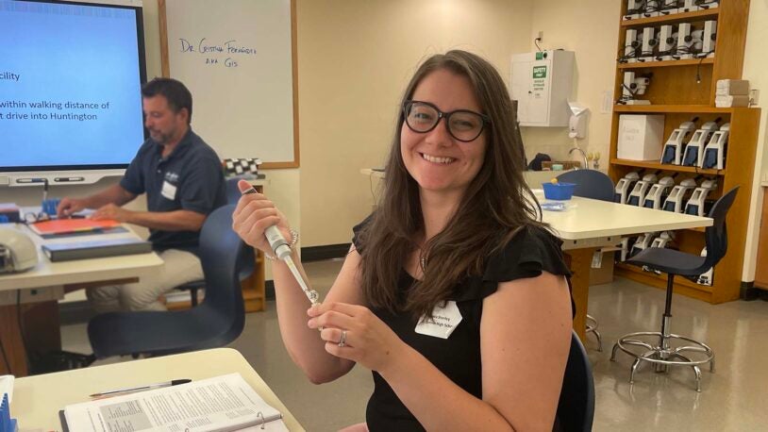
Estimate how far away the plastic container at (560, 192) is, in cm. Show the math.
Edges: (542, 190), (574, 190)
Real size ~ 16.7 cm
Size in the image = 574 - 542 = 32 px
Focal length ~ 600 px
Depth = focal length * real size / size in the image = 600 * 16.7 / 32 = 313.1 cm
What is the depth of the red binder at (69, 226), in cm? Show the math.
Edges: (31, 230), (118, 222)
Real size ~ 30.0 cm
Size in the image = sqrt((118 - 31)**2 + (230 - 222)**2) = 87 px
Depth = focal length * real size / size in the image = 600 * 30.0 / 87 = 206.9 cm
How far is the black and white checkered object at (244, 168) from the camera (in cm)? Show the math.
Edges: (223, 164), (261, 163)
Real size ~ 20.7 cm
Size in the image = sqrt((261 - 223)**2 + (164 - 163)**2) = 38 px
Depth = focal length * real size / size in the image = 600 * 20.7 / 38 = 326.8 cm
